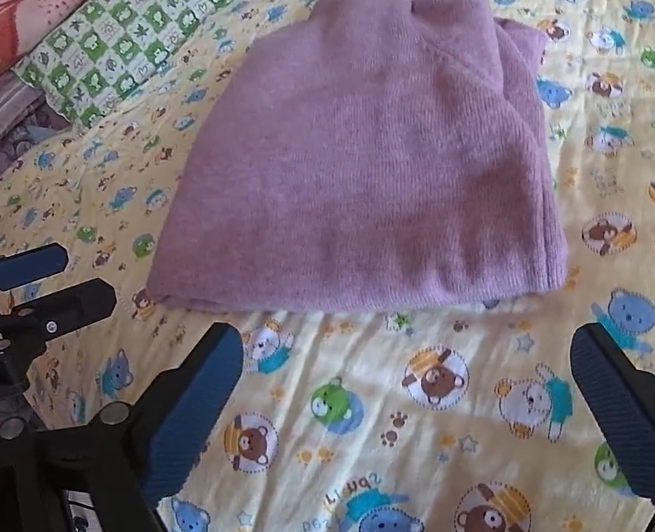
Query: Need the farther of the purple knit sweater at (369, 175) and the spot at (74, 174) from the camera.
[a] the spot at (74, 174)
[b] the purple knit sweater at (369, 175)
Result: [a]
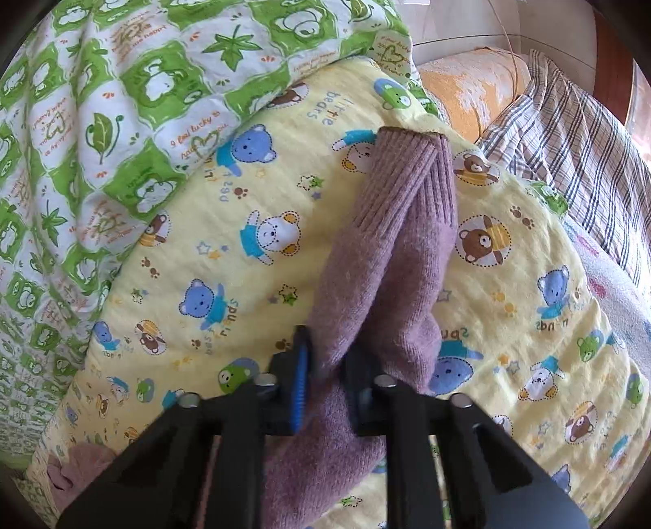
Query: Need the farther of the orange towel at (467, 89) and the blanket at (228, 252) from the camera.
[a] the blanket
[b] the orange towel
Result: [b]
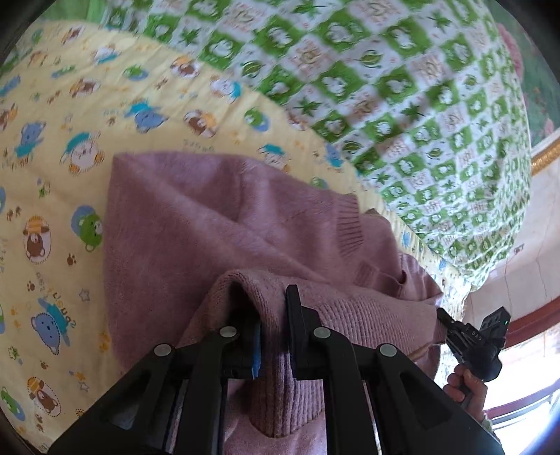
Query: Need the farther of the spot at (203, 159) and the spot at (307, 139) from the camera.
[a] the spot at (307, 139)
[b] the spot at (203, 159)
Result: [a]
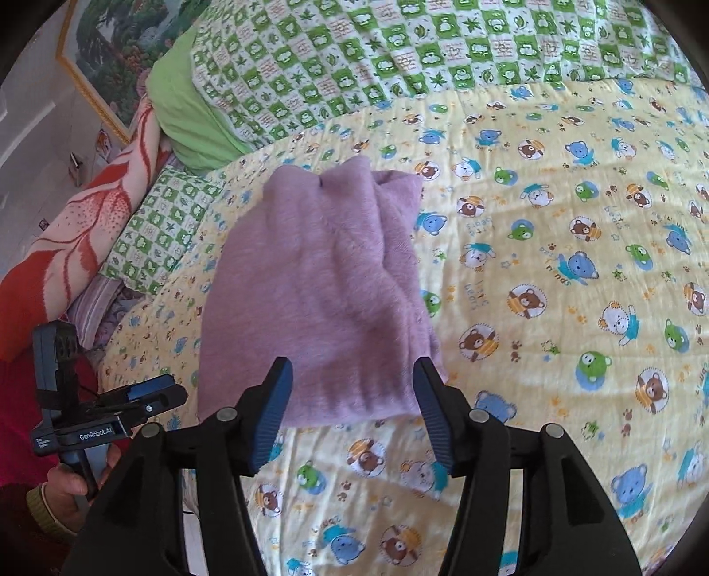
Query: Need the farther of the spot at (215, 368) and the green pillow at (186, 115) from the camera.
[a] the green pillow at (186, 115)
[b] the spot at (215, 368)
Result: [a]
